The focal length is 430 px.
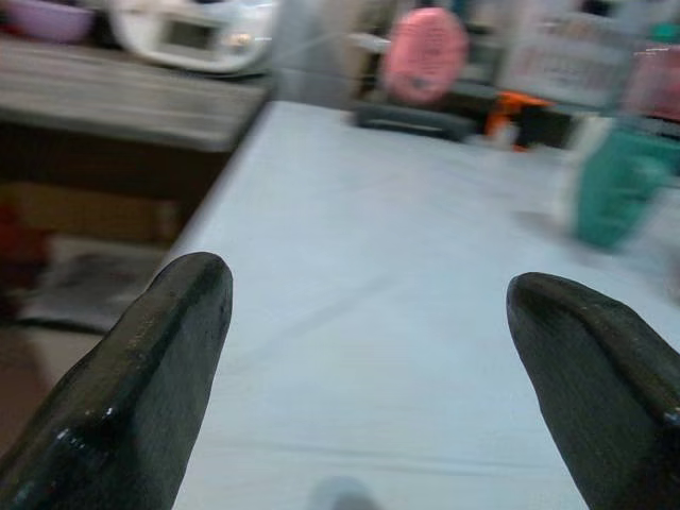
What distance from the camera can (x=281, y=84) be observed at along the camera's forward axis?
1068mm

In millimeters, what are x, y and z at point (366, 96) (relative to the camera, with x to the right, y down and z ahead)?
(48, -363, 995)

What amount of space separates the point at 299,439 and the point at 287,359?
4.0 centimetres

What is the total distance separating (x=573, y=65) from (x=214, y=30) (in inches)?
26.18

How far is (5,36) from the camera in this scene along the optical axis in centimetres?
83.8

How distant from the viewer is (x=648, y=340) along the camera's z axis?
0.068m

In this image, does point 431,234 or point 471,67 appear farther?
point 471,67

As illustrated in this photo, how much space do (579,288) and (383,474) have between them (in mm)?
98

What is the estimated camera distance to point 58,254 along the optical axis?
38.78 inches

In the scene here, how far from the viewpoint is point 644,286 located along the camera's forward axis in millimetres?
323

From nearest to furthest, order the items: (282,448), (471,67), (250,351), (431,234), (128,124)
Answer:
(282,448)
(250,351)
(431,234)
(128,124)
(471,67)

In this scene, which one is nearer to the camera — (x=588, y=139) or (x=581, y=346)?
(x=581, y=346)

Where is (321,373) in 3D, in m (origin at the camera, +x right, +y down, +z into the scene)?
(-0.010, 0.051, 0.182)

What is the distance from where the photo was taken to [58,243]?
3.248 ft

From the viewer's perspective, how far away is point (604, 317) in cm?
7.4

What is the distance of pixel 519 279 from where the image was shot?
0.328ft

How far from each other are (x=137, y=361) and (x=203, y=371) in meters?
0.022

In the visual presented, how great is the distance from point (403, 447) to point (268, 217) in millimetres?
199

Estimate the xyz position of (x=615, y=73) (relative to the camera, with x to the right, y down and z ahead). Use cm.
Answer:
(50.7, -33.6, 80.1)

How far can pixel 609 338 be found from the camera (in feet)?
0.228

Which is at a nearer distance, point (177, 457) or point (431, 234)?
point (177, 457)

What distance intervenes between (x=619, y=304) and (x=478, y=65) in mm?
832

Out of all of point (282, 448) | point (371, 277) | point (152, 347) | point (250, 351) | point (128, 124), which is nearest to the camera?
point (152, 347)
